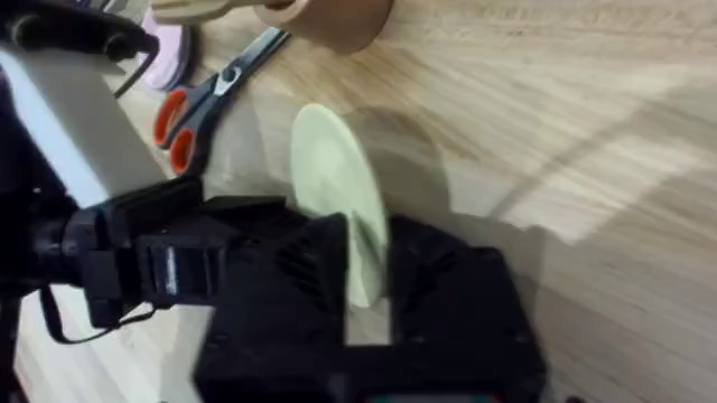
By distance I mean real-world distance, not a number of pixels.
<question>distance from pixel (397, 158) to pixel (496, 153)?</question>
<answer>About 0.058 m.</answer>
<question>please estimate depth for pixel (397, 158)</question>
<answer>About 0.236 m.</answer>
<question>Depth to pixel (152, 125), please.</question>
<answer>About 0.415 m.</answer>
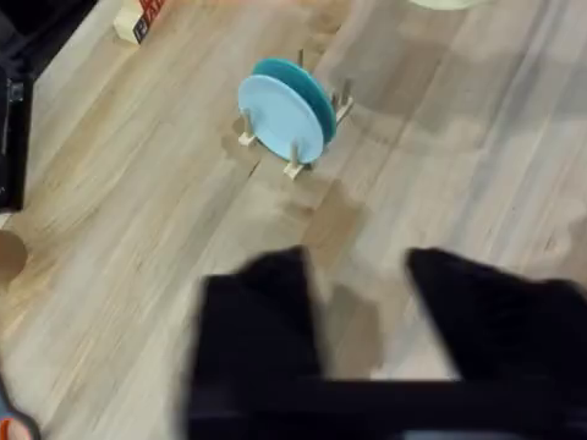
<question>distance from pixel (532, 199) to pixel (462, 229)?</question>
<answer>About 0.089 m.</answer>
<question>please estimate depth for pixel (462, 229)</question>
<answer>About 0.525 m.</answer>
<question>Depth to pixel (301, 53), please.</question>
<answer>About 0.574 m.</answer>
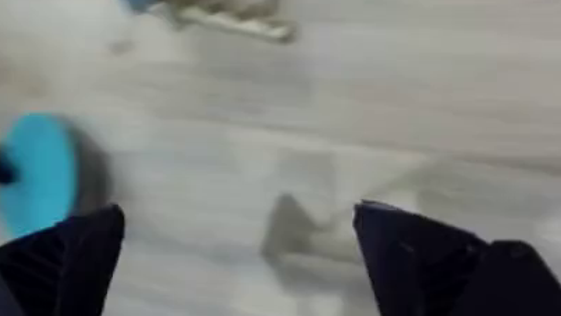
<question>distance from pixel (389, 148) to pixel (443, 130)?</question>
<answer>About 0.039 m.</answer>
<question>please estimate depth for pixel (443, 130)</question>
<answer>About 0.376 m.</answer>
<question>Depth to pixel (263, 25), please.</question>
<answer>About 0.391 m.</answer>
